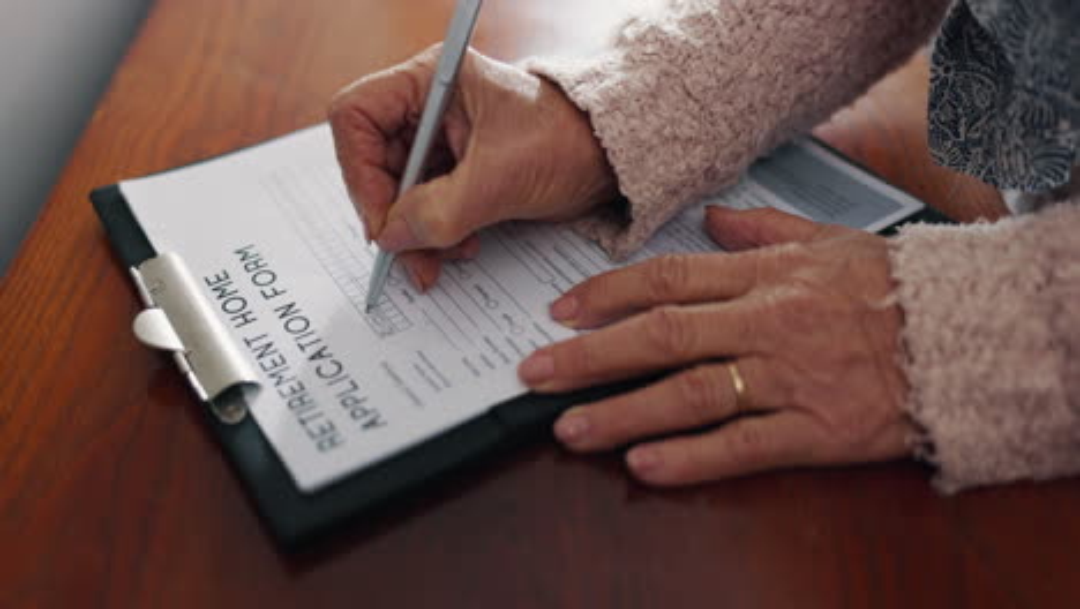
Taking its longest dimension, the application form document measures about 12 in.
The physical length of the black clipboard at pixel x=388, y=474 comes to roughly 11 in.
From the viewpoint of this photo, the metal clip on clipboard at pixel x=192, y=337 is 19 in away.
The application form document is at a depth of 19 in.
